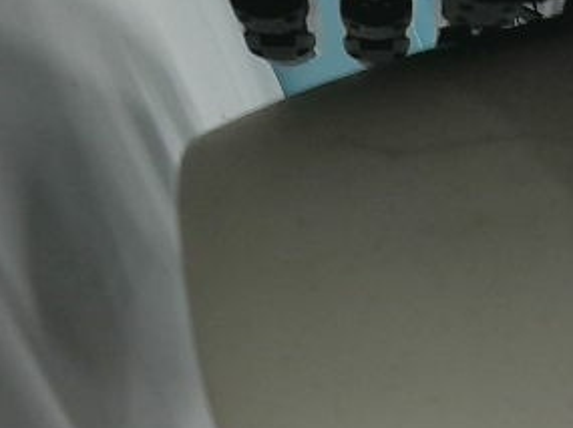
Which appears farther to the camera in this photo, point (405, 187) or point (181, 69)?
point (181, 69)

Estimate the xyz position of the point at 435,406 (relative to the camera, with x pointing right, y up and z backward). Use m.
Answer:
(0.018, -0.023, -0.110)

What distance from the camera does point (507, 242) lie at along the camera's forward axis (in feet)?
0.340

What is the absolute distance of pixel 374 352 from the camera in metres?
0.111

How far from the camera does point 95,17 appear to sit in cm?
22.6

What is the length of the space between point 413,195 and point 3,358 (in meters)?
0.056

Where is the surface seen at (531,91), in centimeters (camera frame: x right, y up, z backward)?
(2.9, 1.4, -10.8)

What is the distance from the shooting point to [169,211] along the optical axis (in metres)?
0.225

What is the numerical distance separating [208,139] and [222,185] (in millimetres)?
11

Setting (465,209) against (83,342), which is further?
(83,342)

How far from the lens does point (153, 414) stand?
0.536 ft

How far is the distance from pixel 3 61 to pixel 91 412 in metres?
0.061

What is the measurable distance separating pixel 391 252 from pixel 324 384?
1.9 centimetres

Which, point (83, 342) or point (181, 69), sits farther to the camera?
point (181, 69)

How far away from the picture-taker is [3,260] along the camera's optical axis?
0.133 m

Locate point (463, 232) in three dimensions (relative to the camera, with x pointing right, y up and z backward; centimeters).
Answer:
(2.0, -0.2, -10.6)

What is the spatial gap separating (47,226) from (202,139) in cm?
3.5

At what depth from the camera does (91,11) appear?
226 mm

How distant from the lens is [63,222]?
0.522 feet

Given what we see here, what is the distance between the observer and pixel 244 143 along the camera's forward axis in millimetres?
125

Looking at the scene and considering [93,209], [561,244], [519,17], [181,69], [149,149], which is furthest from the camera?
[181,69]

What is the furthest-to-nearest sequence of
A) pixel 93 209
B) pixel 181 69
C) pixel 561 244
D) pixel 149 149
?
pixel 181 69 > pixel 149 149 > pixel 93 209 > pixel 561 244

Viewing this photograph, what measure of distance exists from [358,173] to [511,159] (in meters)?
0.019
